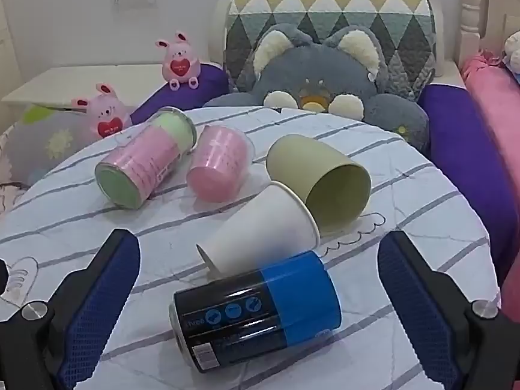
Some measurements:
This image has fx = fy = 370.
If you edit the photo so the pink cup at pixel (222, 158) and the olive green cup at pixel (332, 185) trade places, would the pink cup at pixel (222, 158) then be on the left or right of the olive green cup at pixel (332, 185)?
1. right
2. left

1. right

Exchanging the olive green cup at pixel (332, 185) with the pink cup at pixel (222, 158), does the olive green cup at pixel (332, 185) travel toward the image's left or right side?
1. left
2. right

1. left

